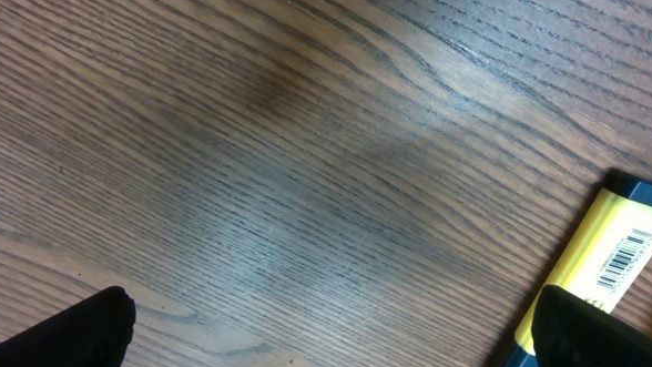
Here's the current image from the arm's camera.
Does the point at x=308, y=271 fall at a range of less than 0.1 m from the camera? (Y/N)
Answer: N
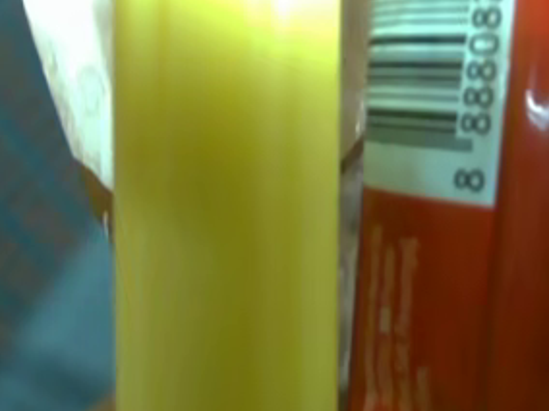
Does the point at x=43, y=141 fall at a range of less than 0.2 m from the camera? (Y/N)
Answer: N
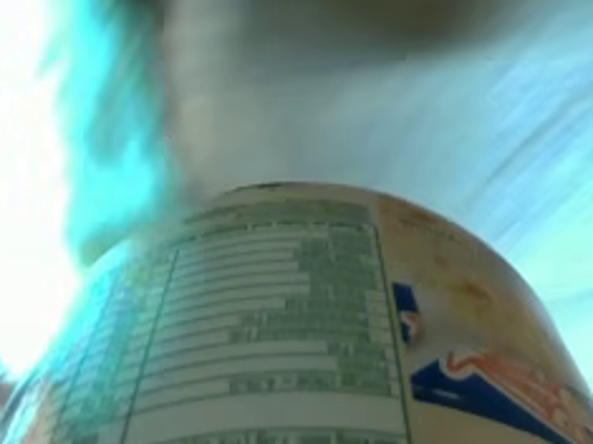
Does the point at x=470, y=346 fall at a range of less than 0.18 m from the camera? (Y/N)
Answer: Y
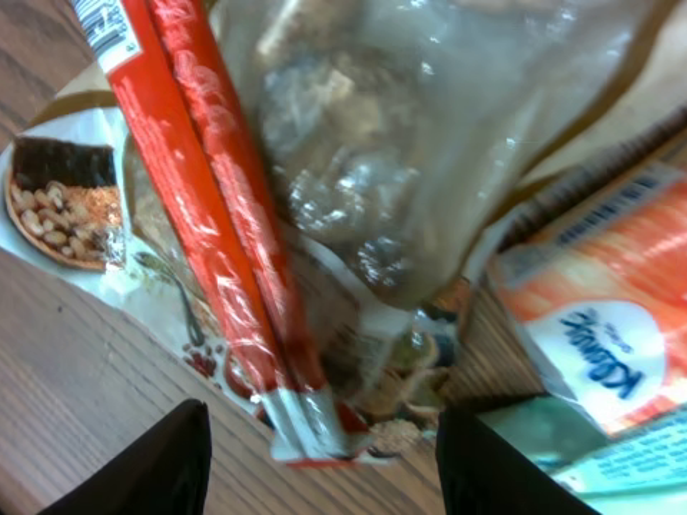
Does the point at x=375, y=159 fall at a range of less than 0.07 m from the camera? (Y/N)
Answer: N
